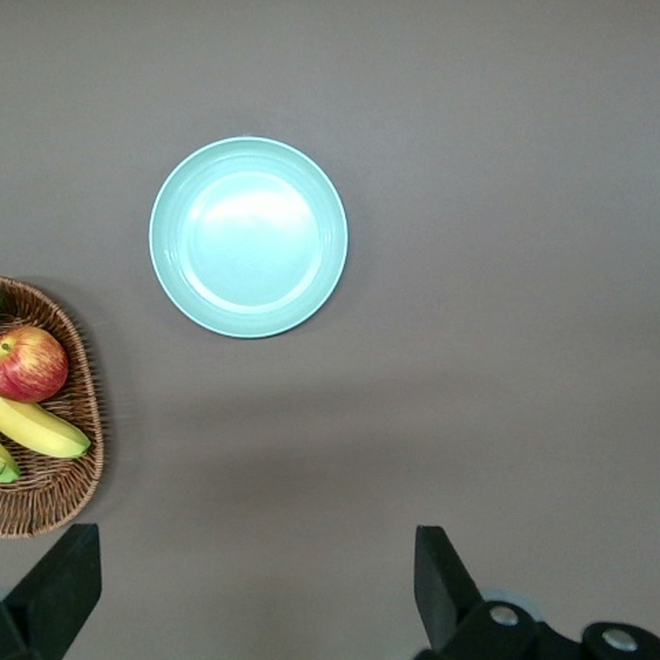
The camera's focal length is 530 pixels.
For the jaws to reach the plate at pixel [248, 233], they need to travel 3.6 cm left, 13.4 cm up and 39.5 cm forward.
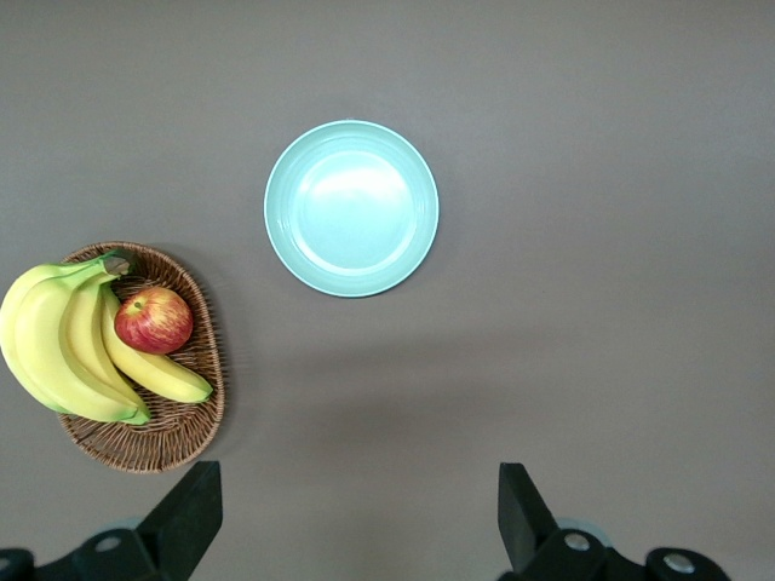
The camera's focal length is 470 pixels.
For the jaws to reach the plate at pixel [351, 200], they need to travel 3.6 cm left, 13.9 cm up and 39.5 cm forward.
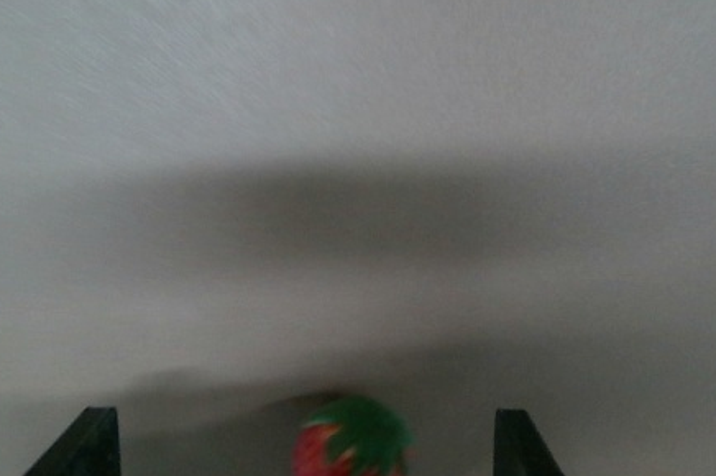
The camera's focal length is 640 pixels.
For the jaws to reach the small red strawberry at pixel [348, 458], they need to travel 1.0 cm right, 0.5 cm down and 0.8 cm back.
